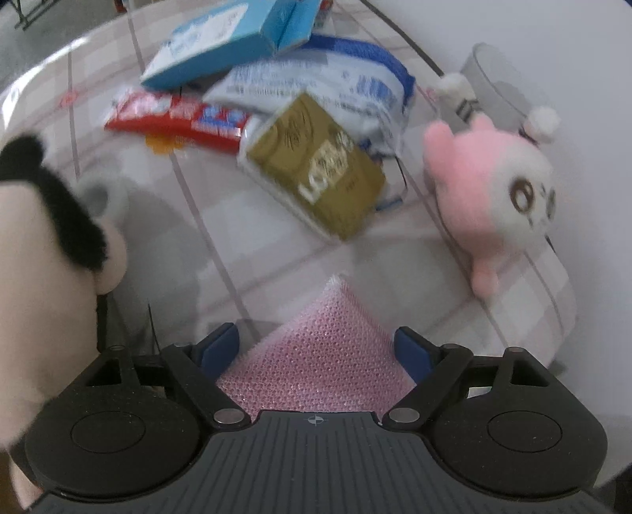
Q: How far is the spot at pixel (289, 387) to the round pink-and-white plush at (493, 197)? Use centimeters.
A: I get 13.9 cm.
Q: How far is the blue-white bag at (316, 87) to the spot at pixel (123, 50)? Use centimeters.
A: I get 20.1 cm.
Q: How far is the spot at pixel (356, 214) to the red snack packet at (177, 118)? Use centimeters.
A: I get 12.7 cm.
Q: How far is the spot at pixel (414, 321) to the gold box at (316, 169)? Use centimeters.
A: I get 10.7 cm.
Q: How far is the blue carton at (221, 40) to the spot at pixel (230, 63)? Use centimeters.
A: I get 1.7 cm.
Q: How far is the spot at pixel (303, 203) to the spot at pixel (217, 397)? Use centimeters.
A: I get 10.4 cm.
